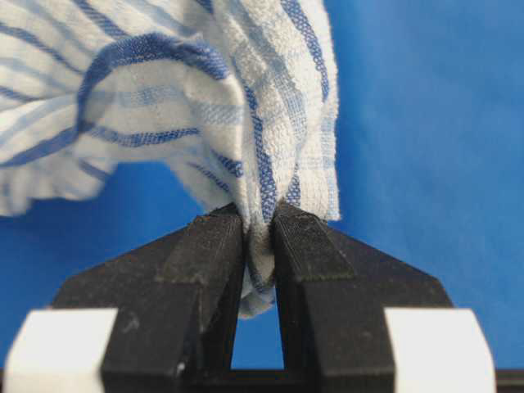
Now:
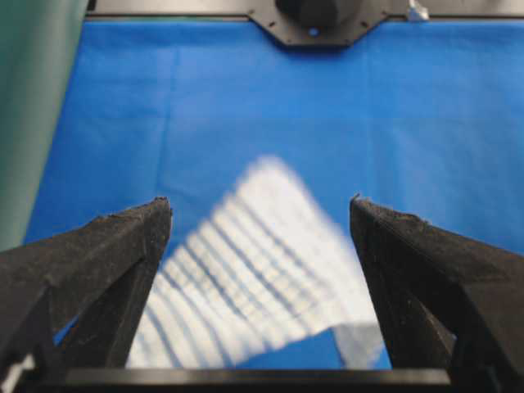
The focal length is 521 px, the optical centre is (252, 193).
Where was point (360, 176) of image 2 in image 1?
out of view
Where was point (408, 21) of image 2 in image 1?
out of view
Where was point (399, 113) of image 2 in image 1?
out of view
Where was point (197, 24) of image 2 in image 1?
out of view
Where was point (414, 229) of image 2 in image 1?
on the gripper
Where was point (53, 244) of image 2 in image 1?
on the gripper
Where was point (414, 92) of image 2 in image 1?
out of view
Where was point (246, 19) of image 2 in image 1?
out of view
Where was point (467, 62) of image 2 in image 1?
out of view
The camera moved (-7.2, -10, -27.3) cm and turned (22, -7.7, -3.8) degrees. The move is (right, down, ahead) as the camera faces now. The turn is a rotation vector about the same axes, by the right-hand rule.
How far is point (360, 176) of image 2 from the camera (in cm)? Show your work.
In image 1: out of view, so can't triangulate
Depth by eye ≈ 62.6 cm
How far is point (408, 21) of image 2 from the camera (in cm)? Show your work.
In image 1: out of view, so can't triangulate
Depth by eye ≈ 70.1 cm
